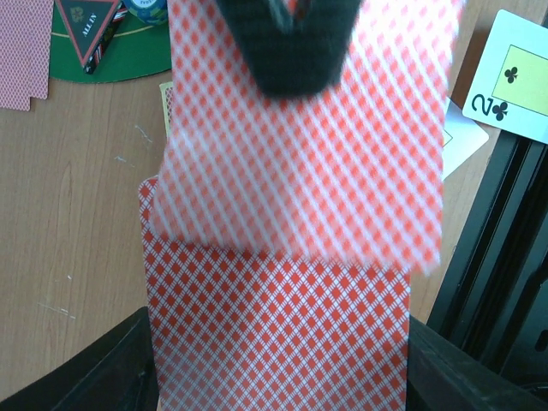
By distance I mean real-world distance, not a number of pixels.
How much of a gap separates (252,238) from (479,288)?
25.1cm

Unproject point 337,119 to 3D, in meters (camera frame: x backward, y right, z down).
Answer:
(-0.060, 0.012, -0.016)

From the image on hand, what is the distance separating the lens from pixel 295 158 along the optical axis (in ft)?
0.204

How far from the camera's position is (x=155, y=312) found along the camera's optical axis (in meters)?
0.080

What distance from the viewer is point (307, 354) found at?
75mm

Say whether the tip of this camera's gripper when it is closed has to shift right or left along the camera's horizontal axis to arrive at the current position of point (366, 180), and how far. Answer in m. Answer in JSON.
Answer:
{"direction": "right", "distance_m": 0.017}

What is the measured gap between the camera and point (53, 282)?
0.323 m

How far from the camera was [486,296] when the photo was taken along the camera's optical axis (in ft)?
0.814

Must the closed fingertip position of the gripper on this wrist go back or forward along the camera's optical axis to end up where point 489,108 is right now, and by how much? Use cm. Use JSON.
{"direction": "forward", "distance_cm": 11.4}

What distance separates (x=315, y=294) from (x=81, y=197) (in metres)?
0.293

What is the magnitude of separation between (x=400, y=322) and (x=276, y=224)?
35mm

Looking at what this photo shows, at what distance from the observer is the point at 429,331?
7.2 centimetres

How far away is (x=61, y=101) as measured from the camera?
0.964ft

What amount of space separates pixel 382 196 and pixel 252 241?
26 millimetres

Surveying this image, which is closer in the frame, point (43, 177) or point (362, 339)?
point (362, 339)

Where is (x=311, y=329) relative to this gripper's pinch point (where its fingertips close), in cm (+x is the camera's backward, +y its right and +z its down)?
(2.1, 0.8, -0.7)

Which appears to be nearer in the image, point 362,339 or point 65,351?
point 362,339

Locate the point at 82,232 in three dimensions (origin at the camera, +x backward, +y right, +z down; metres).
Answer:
(-0.307, -0.173, 0.023)

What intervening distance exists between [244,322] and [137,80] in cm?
25.8

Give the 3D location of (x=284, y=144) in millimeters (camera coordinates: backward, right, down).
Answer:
(-62, 3, -12)

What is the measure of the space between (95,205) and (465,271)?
313 mm

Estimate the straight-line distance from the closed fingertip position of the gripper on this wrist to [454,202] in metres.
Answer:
0.186

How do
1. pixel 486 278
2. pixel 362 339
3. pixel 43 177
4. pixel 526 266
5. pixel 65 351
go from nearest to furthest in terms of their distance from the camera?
pixel 362 339 < pixel 526 266 < pixel 486 278 < pixel 43 177 < pixel 65 351

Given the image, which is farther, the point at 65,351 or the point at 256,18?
the point at 65,351

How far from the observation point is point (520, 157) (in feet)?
0.758

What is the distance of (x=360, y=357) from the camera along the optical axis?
0.063 m

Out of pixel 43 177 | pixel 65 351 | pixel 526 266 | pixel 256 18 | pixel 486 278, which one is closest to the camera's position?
pixel 256 18
